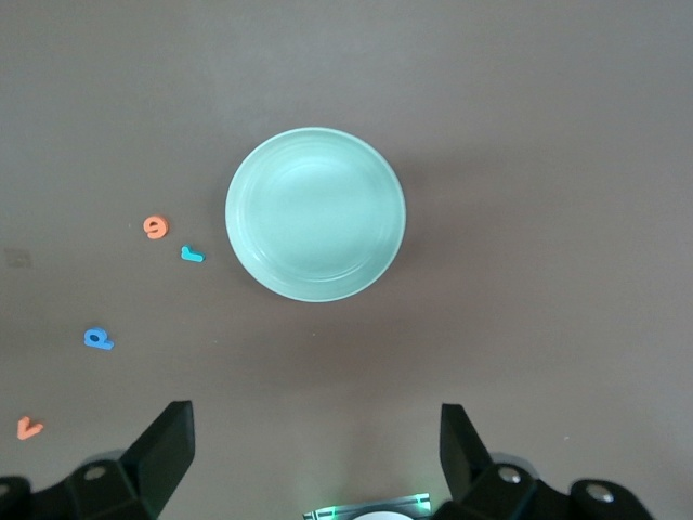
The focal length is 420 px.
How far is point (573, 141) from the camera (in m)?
0.469
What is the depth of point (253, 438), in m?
0.594
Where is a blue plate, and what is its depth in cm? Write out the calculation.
Location: (316, 211)
Opposite edges: (225, 215), (405, 215)
Apparent size = 405 - 225 = 180 px
Actual size ~ 19.9 cm
Depth = focal length * actual size / apparent size = 420 * 19.9 / 180 = 46.4 cm
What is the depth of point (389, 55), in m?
0.436
